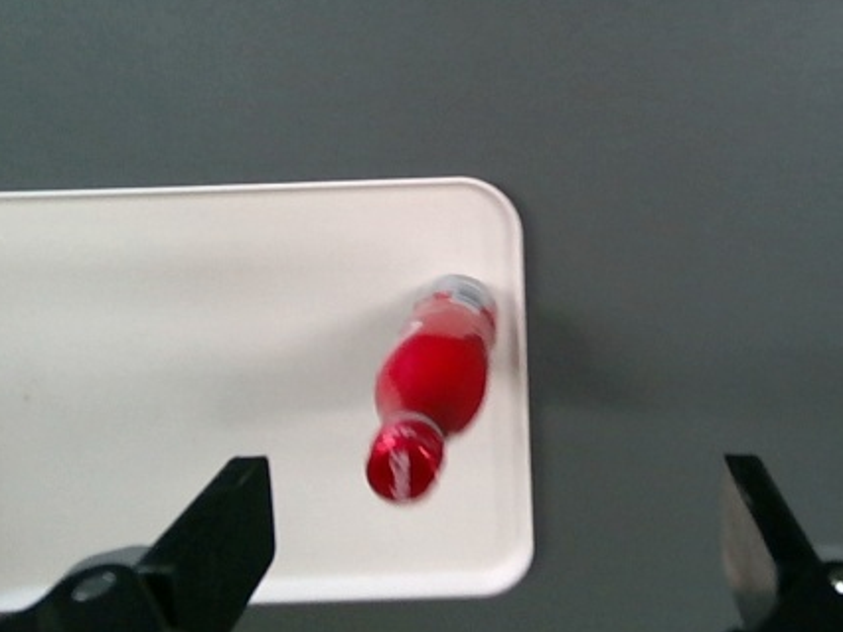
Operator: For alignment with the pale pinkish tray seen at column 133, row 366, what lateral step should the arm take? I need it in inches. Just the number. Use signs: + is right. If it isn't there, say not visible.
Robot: -9.3
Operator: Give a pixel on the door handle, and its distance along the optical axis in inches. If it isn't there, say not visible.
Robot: not visible
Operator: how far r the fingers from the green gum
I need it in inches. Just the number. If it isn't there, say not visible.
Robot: not visible
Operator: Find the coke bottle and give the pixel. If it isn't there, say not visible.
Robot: column 435, row 382
